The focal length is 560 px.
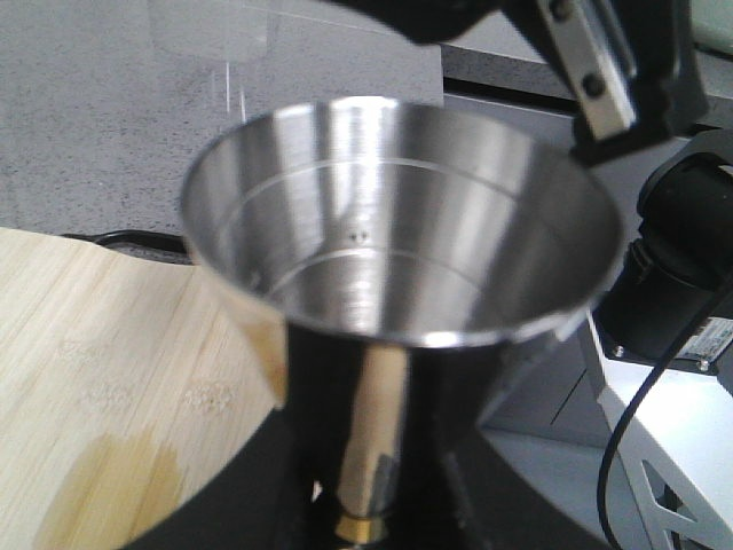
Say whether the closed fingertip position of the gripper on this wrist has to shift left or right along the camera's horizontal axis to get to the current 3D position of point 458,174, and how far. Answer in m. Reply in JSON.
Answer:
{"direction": "right", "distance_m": 0.017}

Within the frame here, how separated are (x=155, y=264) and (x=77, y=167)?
0.433 feet

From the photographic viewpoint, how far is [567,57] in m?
0.11

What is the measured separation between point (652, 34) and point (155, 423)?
0.22 m

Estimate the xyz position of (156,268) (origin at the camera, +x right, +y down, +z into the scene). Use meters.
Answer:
(-0.112, 0.009, 0.300)

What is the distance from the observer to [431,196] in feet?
0.36

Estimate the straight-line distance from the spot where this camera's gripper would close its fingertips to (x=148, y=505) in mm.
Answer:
133

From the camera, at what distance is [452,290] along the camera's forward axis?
116 millimetres

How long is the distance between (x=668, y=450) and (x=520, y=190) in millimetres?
423

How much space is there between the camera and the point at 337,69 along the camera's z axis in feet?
1.91

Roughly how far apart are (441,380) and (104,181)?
37.4cm

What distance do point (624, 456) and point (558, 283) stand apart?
445mm

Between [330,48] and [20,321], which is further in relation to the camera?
[330,48]

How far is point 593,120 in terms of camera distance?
0.11m

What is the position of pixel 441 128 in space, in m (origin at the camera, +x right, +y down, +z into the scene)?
(0.014, -0.023, 0.103)

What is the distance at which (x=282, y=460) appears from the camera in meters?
0.08

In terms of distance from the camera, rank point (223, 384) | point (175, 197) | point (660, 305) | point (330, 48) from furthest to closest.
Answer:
1. point (330, 48)
2. point (660, 305)
3. point (175, 197)
4. point (223, 384)

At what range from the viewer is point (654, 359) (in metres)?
0.46

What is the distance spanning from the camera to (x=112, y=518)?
0.660ft

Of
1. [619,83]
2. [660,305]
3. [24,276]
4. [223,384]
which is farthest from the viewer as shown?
[660,305]

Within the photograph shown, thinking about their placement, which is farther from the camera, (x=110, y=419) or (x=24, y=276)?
(x=24, y=276)

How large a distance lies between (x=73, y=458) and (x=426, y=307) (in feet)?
0.56

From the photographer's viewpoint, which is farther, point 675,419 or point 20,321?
point 675,419

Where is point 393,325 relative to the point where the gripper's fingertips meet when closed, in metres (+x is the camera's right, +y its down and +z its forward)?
(0.006, -0.017, 0.009)

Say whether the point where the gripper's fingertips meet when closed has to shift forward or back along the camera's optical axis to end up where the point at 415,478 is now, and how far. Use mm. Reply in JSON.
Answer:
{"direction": "back", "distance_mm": 42}

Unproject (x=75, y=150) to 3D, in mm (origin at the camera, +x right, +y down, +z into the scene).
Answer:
(-204, -71, 398)

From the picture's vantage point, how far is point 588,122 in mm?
112
